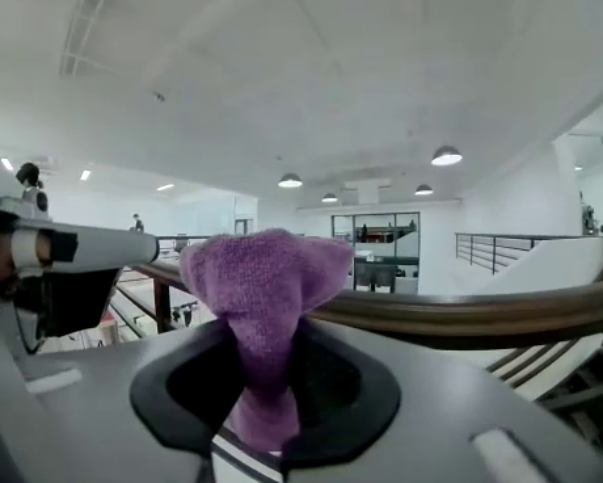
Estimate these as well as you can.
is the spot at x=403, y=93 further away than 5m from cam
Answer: no
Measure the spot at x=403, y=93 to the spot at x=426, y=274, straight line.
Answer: 5.68m
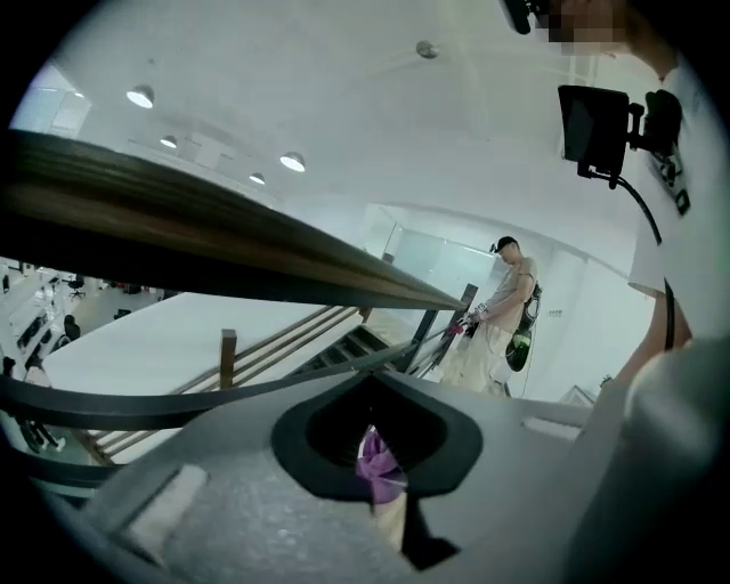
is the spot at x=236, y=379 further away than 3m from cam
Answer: no
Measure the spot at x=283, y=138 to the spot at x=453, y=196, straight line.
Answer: 4.18m
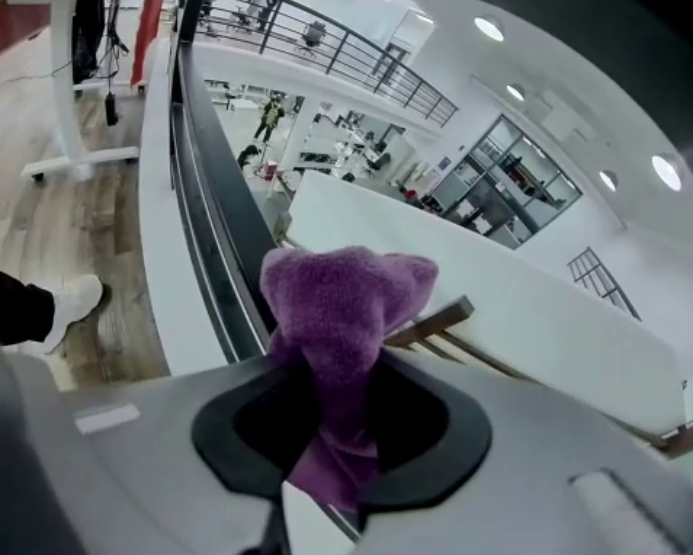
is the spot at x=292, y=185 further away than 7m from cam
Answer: no
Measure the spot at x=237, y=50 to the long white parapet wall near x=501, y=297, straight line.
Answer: 3.74m
